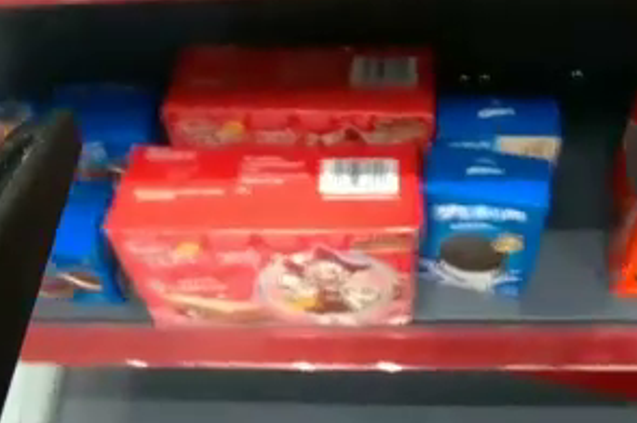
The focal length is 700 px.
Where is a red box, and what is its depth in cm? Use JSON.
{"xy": [262, 234], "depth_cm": 53.2}
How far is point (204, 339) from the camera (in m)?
0.659
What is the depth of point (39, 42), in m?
0.804
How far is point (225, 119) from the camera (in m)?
0.618
